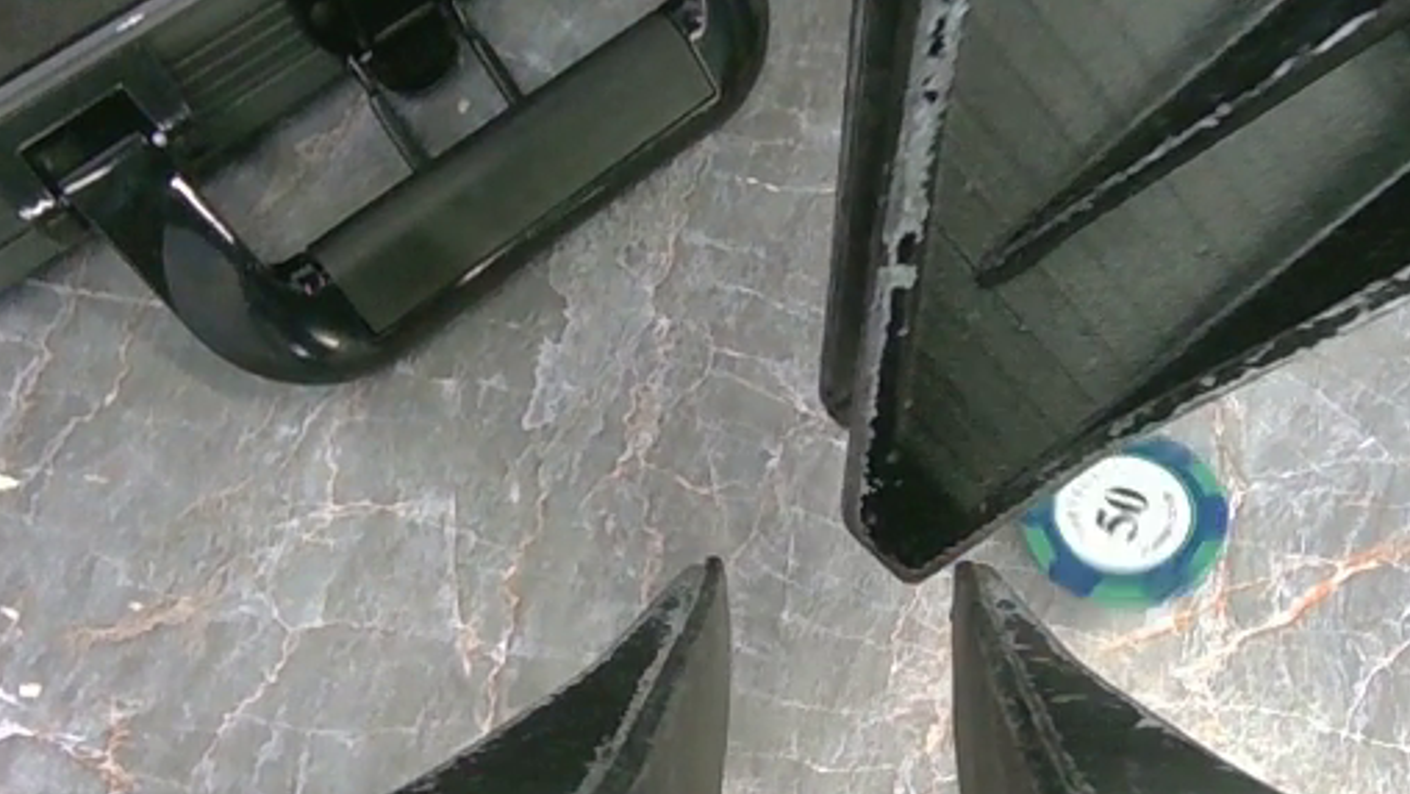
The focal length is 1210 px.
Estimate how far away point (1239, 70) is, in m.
0.105
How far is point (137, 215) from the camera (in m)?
0.213
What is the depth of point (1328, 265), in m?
0.112
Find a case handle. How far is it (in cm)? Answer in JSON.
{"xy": [312, 317], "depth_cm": 22.9}
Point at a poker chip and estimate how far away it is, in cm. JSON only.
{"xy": [1128, 531], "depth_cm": 25.0}
